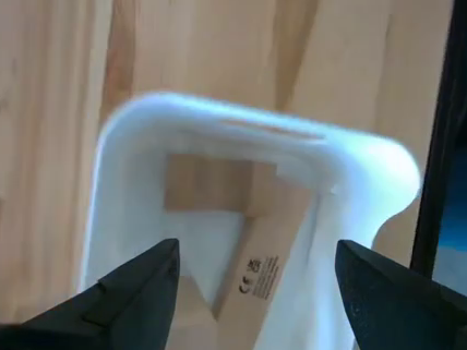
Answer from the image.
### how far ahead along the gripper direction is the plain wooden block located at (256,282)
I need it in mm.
89

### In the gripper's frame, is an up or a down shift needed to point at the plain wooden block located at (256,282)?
down

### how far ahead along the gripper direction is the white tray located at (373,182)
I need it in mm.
118

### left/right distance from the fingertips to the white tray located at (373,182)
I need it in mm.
right: 80

